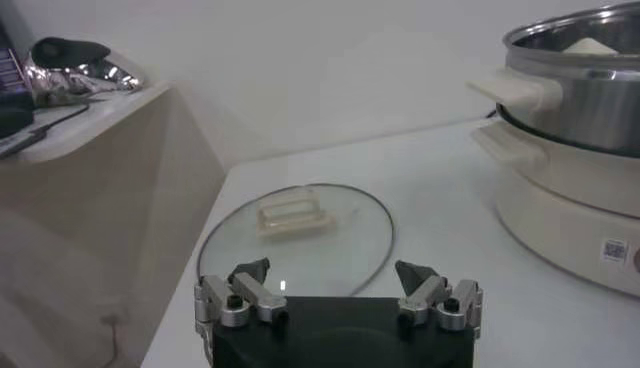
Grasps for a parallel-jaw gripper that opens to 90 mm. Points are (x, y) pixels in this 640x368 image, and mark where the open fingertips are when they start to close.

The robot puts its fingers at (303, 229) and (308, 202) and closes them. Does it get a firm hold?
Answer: Yes

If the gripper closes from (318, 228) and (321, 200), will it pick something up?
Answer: Yes

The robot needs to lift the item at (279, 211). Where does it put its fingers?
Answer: [[297, 230], [324, 202]]

